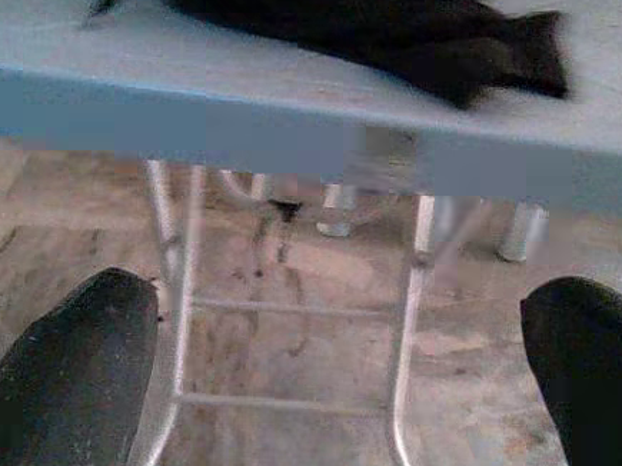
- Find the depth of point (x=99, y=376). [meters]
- 0.073 m.
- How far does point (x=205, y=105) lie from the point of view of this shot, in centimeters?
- 30.3 cm.
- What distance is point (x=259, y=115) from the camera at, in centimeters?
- 30.7 cm.
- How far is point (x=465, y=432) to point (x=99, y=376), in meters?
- 1.053 m.
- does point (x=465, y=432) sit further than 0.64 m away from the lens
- Yep.
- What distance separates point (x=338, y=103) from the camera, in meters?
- 0.310 m.
